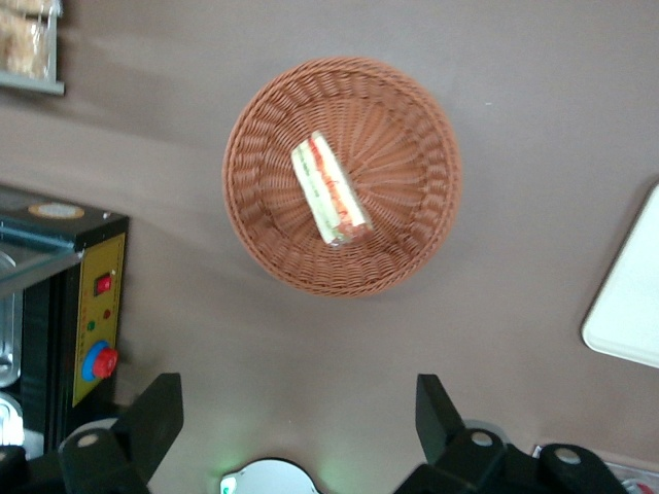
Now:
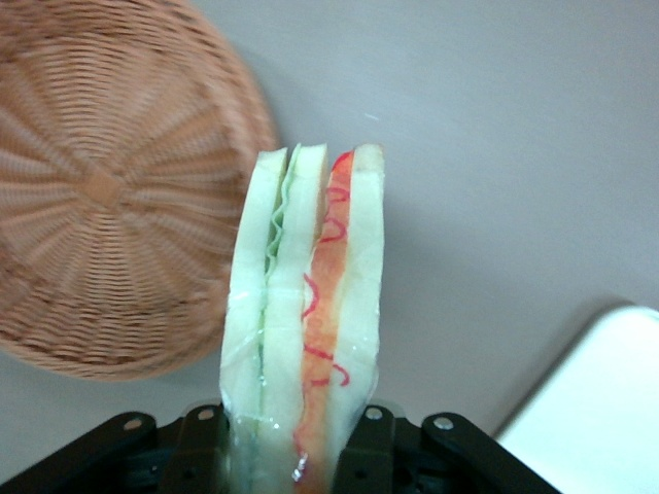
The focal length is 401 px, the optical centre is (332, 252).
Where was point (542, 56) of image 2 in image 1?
[583, 43]
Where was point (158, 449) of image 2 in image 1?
on the gripper
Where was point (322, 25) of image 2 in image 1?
[451, 59]
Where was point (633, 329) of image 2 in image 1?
out of view
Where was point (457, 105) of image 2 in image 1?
[538, 84]
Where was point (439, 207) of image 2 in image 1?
[537, 146]
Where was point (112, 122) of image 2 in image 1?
[341, 144]
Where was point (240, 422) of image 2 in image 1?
moved
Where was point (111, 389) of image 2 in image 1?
[349, 314]
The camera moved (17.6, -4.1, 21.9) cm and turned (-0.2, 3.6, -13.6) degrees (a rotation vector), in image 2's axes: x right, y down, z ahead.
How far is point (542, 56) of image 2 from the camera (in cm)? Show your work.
Match in image 1: (583, 43)
Lens distortion: small
Without the rotation = (583, 43) rotated by (0.2, -3.6, 13.6) degrees = (590, 109)
Disparity in y = 109 - 56 = 53 px
Pixels from centre = 109 - 252 = -143 px
Depth = (focal length * move down - pixels from centre * move ahead) / disparity = (401 * (-4.1) - (-143) * 21.9) / 53 = (-1644.1 - (-3131.7)) / 53 = 1487.6 / 53 = 28.1 cm
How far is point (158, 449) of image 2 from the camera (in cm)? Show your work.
Match in image 1: it moves with the camera, so can't triangulate
Depth ≈ 10.7 cm
